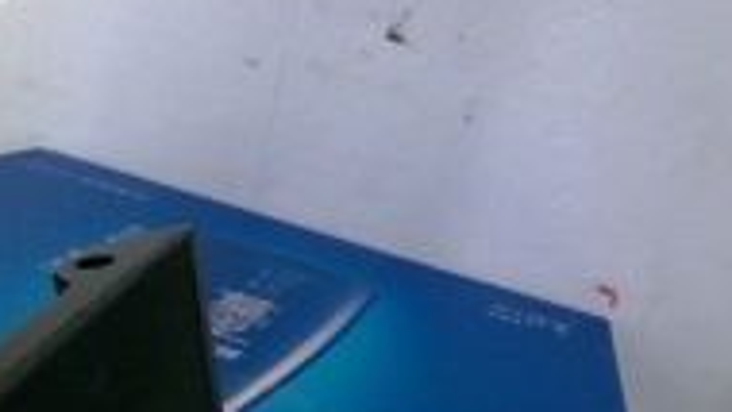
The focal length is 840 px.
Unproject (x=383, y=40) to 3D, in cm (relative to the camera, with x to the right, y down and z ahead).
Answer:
(0.8, -6.5, 33.5)

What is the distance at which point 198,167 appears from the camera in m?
0.361

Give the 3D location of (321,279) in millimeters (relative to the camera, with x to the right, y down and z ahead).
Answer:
(-14, 26, 305)

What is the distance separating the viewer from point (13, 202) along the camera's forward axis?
0.304 m

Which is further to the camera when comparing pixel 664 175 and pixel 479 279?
pixel 479 279

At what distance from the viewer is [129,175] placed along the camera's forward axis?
0.362 metres

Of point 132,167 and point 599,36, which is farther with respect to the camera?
point 132,167

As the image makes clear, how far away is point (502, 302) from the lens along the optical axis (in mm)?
327

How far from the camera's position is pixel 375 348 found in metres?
0.261

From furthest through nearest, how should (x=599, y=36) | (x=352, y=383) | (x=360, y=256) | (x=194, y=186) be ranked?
(x=194, y=186) > (x=360, y=256) > (x=599, y=36) > (x=352, y=383)

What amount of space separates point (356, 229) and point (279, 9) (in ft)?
0.300

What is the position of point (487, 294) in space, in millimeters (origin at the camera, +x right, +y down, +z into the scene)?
(49, 36, 333)

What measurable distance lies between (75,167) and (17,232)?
0.078m

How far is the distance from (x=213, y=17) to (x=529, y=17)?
4.84 inches

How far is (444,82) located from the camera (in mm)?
333

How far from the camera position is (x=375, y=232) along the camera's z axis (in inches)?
13.84

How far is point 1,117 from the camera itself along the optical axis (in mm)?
373

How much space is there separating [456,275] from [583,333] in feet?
0.191

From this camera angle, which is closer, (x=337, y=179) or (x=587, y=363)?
(x=587, y=363)

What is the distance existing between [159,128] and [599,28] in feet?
0.591

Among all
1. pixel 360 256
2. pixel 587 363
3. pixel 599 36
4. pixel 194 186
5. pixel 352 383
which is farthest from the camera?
pixel 194 186

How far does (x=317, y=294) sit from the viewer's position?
29.2cm

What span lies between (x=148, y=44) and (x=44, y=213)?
0.087 meters
